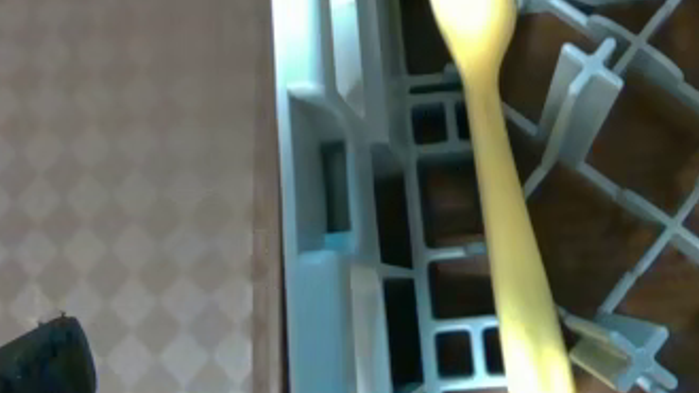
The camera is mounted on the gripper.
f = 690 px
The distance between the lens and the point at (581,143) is 17 cm.
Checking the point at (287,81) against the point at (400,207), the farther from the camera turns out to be the point at (400,207).
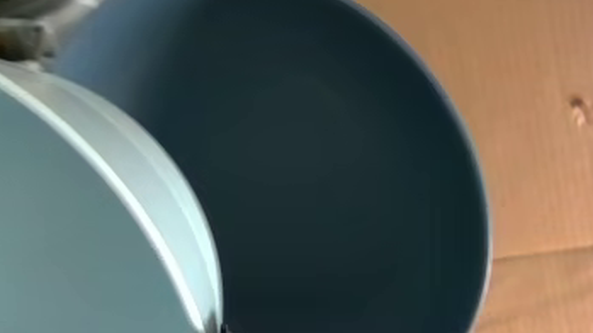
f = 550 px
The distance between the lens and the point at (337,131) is 25 cm.
